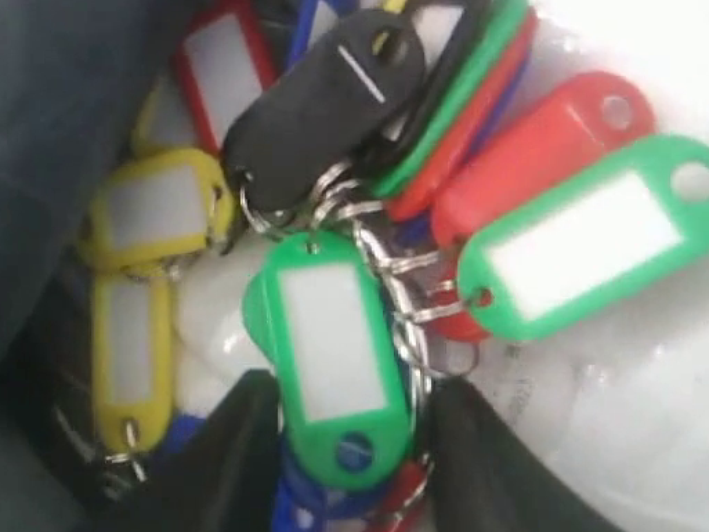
[request] Along the viewing direction, how far away is the key tags at [375, 221]? In millimeters, please. Leave out the unit.
[reply] 133
[request] What depth would a depth sensor at the camera report for the spot at [677, 491]? In millimeters, please. Leave out the unit.
[reply] 117
[request] Could you tell me how far apart the spot at [677, 491] and the key tags at [375, 221] really are? In millimeters, please. Leave out the unit.
[reply] 71
[request] From where this photo was taken, how far away is the spot at [295, 431]? In millimeters, please. Leave out the unit.
[reply] 116
[request] Find the distance between the spot at [476, 213] and the spot at [224, 502]. In millimeters, please. Leave out the unit.
[reply] 69
[request] Taking depth into account, what's the distance between the spot at [224, 518] and the spot at [554, 524]? In millimeters, please. Leave out the unit.
[reply] 36
